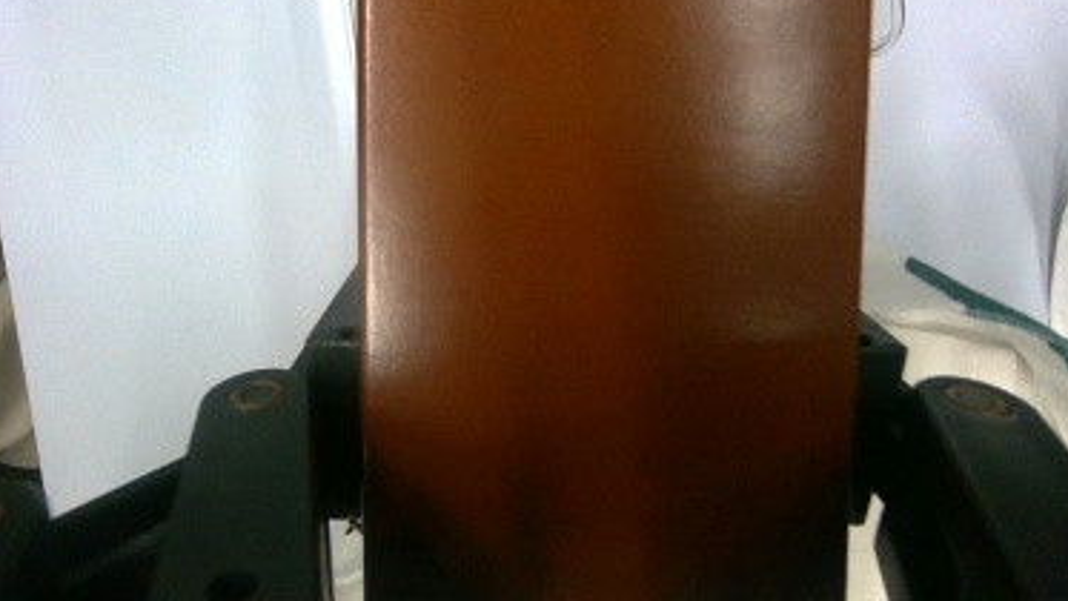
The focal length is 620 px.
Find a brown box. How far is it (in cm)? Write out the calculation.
Location: (614, 259)
Endpoints: (362, 257), (857, 257)
Apparent span = 857 - 362 = 495 px
Actual span: about 5.6 cm
Distance = focal length * actual span / apparent span = 620 * 5.6 / 495 = 7.0 cm
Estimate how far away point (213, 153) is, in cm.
24.6
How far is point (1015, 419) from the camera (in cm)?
6.7
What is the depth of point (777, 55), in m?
0.067
